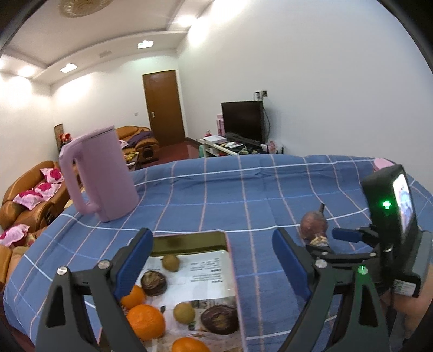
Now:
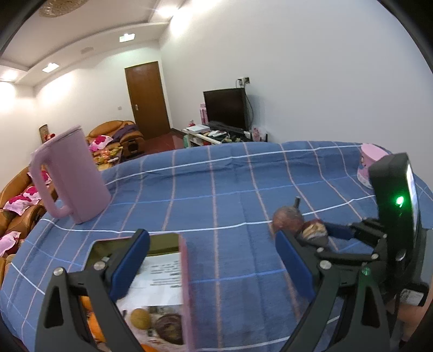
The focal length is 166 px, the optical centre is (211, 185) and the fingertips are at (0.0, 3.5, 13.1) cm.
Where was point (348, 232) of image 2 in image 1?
[358, 236]
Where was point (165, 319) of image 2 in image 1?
[213, 309]
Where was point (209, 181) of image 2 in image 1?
[239, 188]
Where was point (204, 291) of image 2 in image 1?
[243, 284]
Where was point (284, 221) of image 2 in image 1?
[312, 223]
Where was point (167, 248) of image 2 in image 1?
[207, 246]
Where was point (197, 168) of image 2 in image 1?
[228, 176]
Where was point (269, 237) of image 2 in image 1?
[297, 238]
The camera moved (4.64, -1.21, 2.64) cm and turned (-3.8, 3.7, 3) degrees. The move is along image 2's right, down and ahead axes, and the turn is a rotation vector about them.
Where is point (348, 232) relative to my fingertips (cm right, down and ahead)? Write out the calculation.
Same point in image 1: (358, 236)
Lens distortion: too large to triangulate
Estimated depth ~ 14.1 cm
Right of the camera ~ 16.3 cm
Down from the camera ~ 5.7 cm
From the fingertips = (right, down, depth) - fingertips = (16.3, 5.7, 14.1) - (0.0, 3.5, 13.1) = (16.3, 2.2, 1.0) cm
If I closed now, would that point be between the fingertips? no
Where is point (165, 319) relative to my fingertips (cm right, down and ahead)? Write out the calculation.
Same point in image 1: (213, 309)
Lens distortion: too large to triangulate
Estimated depth ~ 12.1 cm
Right of the camera ~ -4.7 cm
Down from the camera ~ 13.5 cm
From the fingertips = (right, down, depth) - fingertips = (-4.7, 13.5, 12.1) - (0.0, 3.5, 13.1) = (-4.7, 10.0, -1.0) cm
If I closed now, would that point be between the fingertips? no
